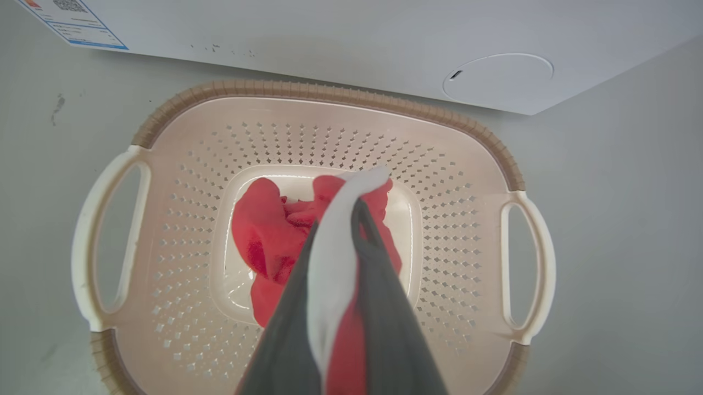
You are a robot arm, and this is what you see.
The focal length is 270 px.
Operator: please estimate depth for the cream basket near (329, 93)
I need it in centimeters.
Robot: 21.2 cm.
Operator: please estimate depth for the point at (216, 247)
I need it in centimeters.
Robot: 31.3 cm.
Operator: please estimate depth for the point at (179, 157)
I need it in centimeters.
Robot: 22.1 cm.
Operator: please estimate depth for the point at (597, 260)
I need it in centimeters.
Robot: 39.8 cm.
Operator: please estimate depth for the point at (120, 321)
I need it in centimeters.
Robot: 17.8 cm.
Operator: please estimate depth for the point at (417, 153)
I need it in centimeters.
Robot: 27.4 cm.
